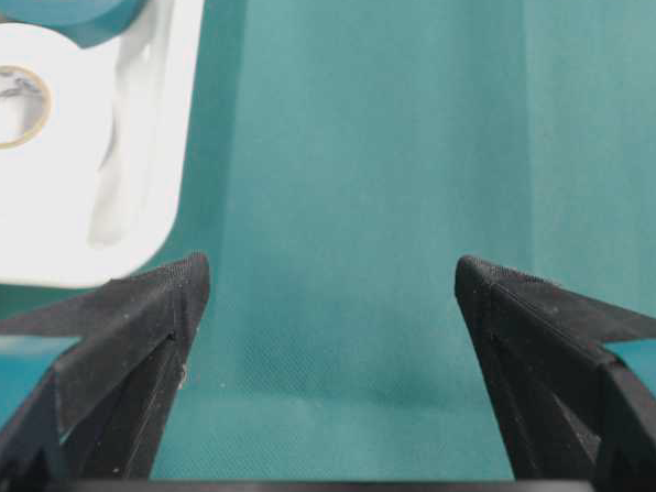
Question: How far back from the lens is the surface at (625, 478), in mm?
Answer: I'd say 90 mm.

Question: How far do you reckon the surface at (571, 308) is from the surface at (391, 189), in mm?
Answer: Around 178 mm, point to point.

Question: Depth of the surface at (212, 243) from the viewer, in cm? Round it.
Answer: 28 cm from the camera.

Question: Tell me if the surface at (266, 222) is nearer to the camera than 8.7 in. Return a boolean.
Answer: false

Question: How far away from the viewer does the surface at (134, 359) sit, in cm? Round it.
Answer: Close to 12 cm.

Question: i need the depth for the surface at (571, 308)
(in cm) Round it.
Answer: The surface at (571, 308) sits about 12 cm away.

